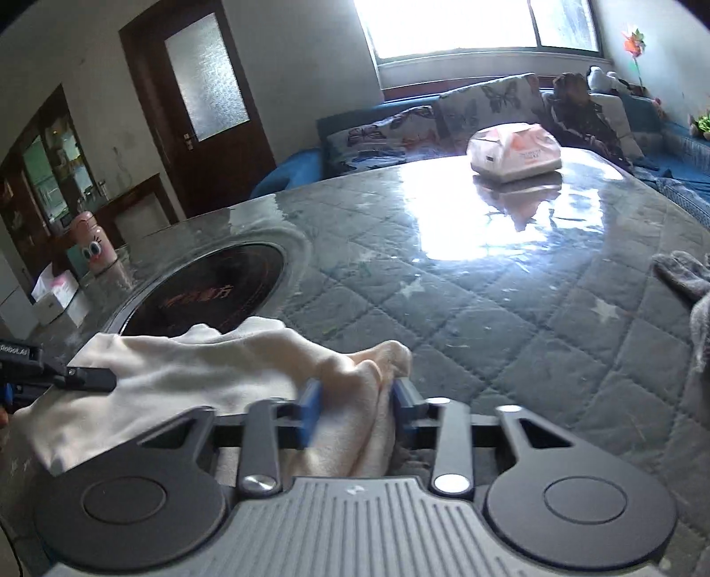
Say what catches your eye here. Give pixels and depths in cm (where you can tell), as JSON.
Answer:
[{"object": "pink bottle", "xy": [96, 253], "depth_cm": 58.0}, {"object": "table", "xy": [488, 311], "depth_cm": 20.1}, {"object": "wrapped tissue pack", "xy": [515, 153], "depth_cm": 35.2}, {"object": "grey garment", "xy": [697, 311]}]

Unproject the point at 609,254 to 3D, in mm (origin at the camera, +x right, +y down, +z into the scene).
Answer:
(209, -44, 209)

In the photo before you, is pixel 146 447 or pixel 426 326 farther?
pixel 426 326

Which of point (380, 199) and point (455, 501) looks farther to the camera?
point (380, 199)

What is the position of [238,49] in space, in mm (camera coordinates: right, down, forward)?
(-735, -1607, 1478)

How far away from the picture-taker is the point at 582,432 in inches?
4.64

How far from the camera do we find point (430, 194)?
389mm

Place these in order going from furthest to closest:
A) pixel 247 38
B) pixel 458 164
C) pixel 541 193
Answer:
pixel 247 38 → pixel 458 164 → pixel 541 193

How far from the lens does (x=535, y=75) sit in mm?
1275

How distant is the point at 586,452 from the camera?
56mm

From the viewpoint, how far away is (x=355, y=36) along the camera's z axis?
1449mm

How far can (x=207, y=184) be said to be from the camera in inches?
88.78

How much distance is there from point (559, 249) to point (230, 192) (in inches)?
97.36

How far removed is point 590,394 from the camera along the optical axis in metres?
0.131

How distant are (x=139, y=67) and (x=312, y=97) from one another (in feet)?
4.622

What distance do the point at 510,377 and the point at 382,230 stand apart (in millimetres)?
224

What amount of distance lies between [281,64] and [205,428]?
215.5cm

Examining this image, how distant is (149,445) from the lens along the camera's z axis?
6.2 cm
